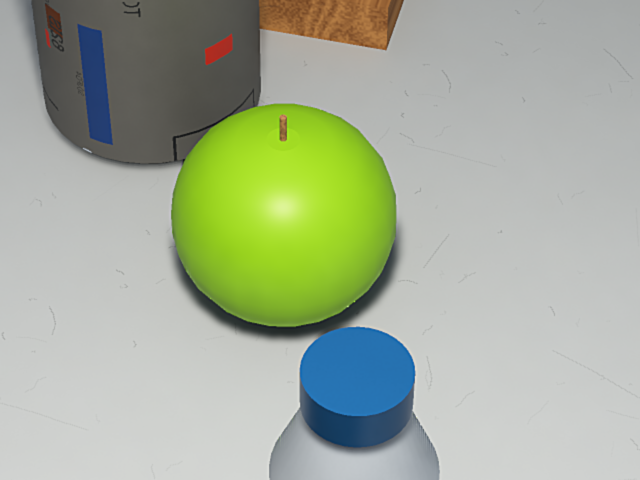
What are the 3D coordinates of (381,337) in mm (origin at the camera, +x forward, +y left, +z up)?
(505, -16, -26)

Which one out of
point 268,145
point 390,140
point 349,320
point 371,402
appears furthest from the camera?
point 390,140

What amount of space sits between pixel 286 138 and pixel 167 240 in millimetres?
90

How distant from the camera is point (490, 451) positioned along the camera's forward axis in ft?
2.140

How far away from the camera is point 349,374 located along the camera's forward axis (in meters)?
0.497

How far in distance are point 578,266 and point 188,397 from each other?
0.155 m

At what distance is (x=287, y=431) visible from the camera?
1.708 feet

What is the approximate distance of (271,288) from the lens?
25.47 inches

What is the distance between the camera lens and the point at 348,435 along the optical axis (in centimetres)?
49.3

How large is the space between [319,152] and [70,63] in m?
0.118

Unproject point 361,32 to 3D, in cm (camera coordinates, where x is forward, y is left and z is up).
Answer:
(79.0, -1.7, 8.5)

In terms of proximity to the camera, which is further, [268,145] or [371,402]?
[268,145]

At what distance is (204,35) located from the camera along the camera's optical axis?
2.303ft

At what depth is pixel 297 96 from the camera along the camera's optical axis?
2.540 ft

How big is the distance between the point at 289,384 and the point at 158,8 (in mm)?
141

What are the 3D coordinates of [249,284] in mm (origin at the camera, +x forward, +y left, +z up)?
(648, 24, -15)

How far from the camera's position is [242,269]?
0.645 metres

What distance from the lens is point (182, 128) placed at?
2.391 feet

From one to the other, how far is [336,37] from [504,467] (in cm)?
22.5

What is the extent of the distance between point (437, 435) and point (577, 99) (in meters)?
0.182

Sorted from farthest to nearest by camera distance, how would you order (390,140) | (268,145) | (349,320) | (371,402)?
(390,140), (349,320), (268,145), (371,402)

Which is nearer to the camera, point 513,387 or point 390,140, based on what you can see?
point 513,387
